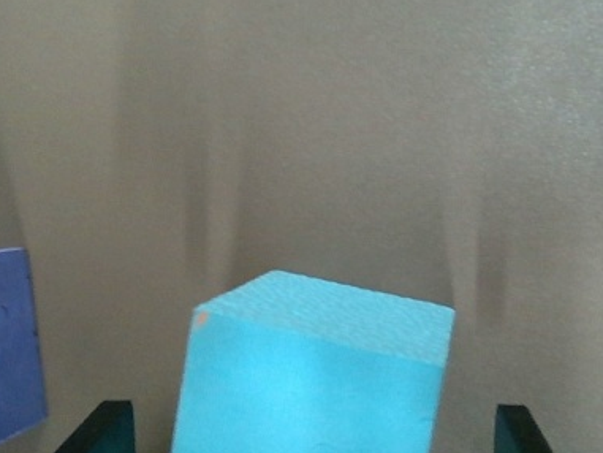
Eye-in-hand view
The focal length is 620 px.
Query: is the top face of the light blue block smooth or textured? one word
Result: Textured
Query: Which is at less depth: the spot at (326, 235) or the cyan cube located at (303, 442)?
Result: the cyan cube located at (303, 442)
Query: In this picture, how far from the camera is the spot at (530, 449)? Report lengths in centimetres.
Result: approximately 12.4 cm
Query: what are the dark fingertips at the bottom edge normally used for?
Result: They're normally used for gripping and holding objects.
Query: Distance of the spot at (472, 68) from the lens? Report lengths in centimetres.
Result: approximately 18.0 cm
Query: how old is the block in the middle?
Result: Can't tell from the photo.
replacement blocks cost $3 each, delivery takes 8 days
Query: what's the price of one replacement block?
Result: $3 each
